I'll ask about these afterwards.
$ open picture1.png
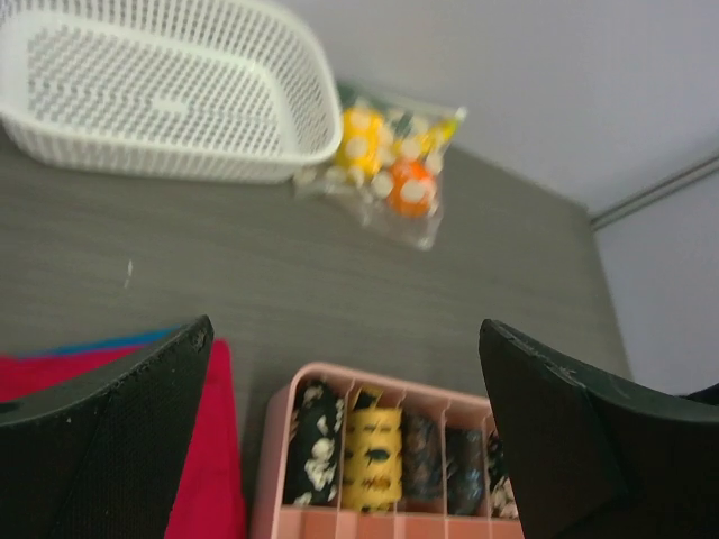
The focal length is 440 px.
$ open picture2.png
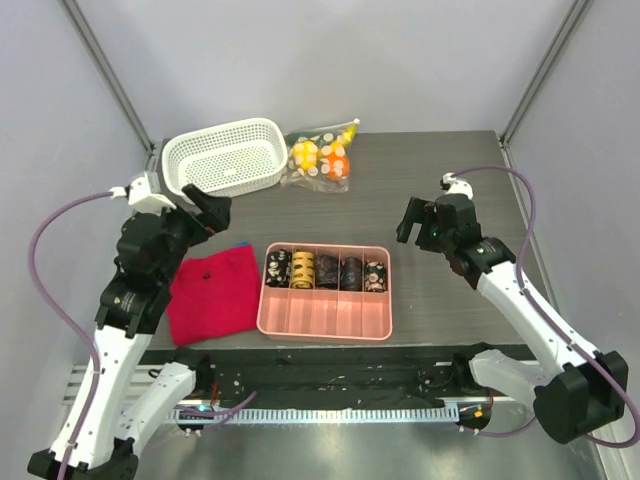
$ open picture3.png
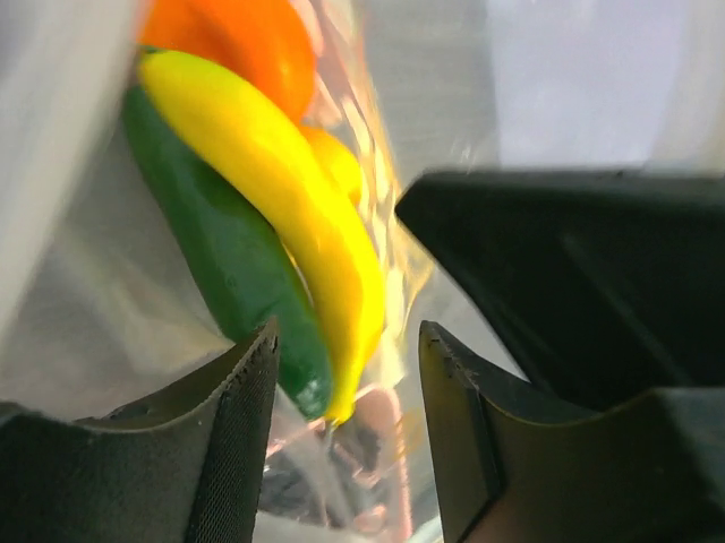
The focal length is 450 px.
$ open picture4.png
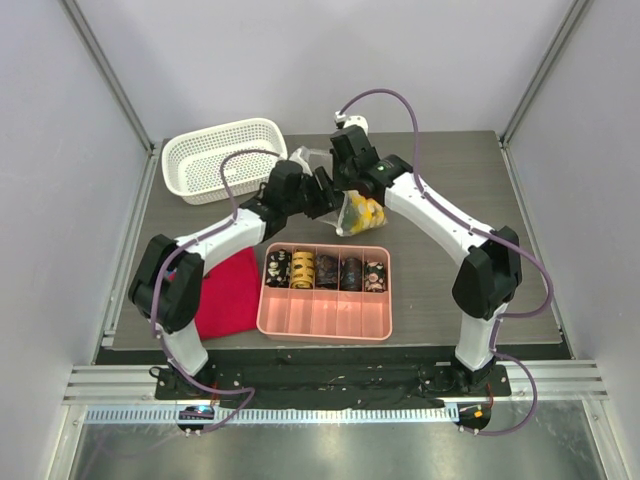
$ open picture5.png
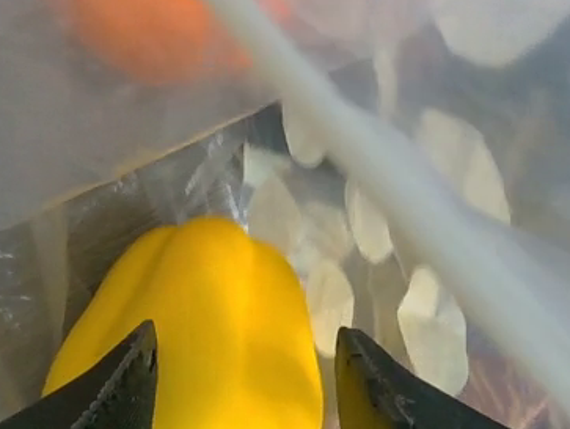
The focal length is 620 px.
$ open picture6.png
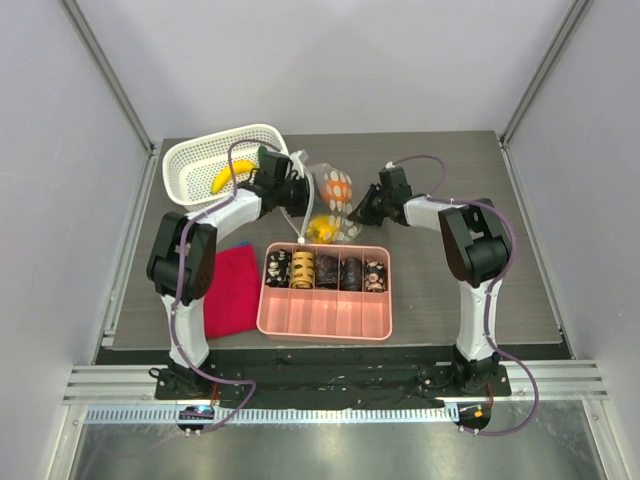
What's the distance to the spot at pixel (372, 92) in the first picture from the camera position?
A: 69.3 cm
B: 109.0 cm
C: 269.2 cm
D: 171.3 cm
A
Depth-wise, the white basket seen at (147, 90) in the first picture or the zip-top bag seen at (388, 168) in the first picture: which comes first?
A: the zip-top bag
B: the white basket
B
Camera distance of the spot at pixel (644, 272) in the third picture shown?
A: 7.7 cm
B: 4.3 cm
A
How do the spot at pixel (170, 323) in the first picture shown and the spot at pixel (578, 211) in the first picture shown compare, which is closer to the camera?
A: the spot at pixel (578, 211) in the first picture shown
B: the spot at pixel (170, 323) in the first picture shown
B
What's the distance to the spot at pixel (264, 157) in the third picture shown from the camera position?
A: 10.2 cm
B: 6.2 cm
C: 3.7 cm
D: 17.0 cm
D
